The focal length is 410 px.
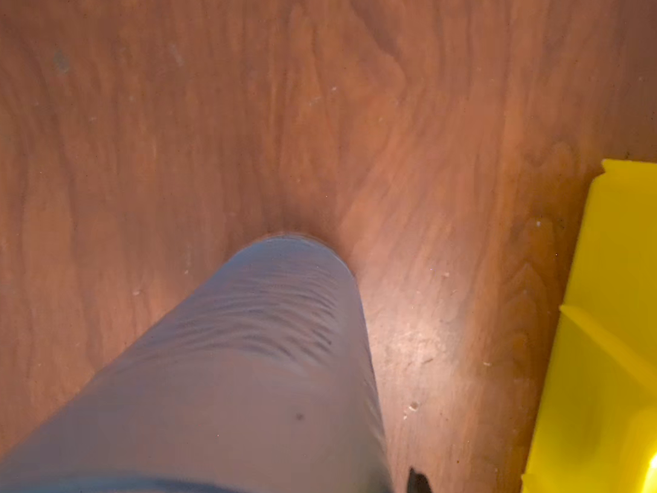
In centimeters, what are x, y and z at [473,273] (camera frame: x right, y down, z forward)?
(7.2, 1.3, 19.3)

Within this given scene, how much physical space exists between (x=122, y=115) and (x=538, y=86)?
0.17m

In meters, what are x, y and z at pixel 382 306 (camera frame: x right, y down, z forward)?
(0.028, 0.028, 0.199)

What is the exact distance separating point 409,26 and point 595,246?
0.12 meters

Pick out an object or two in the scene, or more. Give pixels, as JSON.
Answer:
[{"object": "bluish glass", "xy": [229, 397]}]

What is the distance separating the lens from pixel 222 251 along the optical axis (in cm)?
19.5

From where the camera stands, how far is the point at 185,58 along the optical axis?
175 mm

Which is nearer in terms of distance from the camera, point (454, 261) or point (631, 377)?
point (631, 377)

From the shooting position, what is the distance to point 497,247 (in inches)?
7.45

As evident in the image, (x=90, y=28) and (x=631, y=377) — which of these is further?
(x=90, y=28)

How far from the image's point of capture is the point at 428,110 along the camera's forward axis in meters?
0.17

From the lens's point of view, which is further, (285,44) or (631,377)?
(285,44)

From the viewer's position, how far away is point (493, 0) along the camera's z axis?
16.3cm

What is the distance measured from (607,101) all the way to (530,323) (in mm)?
107

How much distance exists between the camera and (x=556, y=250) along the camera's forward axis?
0.617 feet

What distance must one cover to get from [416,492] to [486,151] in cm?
14.2

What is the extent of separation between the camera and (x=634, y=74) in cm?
16.6

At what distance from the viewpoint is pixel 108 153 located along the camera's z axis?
18.6cm
